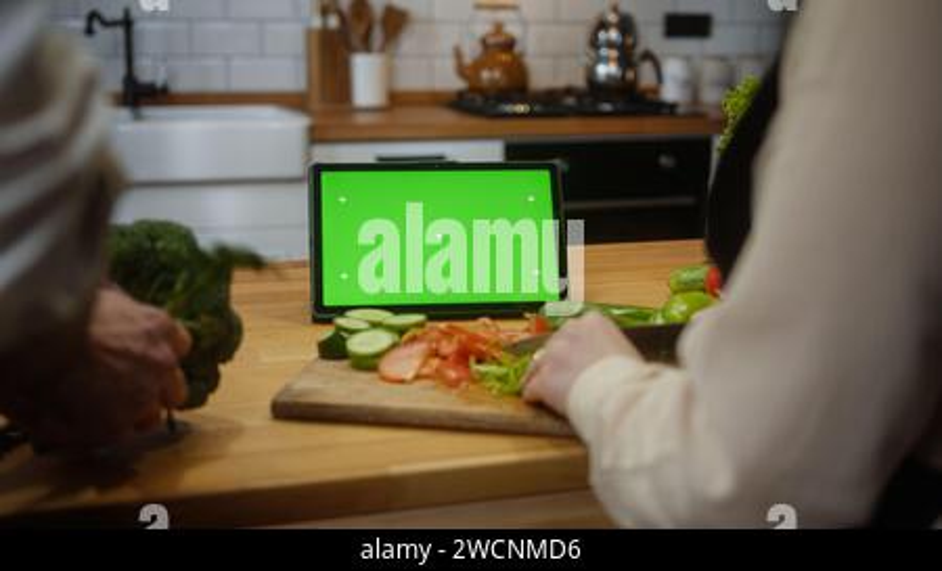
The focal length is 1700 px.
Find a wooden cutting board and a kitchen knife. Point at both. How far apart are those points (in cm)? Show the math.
Wooden cutting board: at (407, 404), depth ≈ 143.0 cm
Kitchen knife: at (639, 335), depth ≈ 150.4 cm
Offset in the image plane ≈ 21.0 cm
Depth offset = 150.4 − 143.0 = 7.4 cm
Straight-line distance = √(offset in the image plane² + depth offset²) = √(21.0² + 7.4²) = 22.3 cm
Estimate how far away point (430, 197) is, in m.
1.709
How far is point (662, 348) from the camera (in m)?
1.508
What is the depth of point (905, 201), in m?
1.185
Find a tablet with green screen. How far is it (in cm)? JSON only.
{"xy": [436, 237], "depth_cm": 169.6}
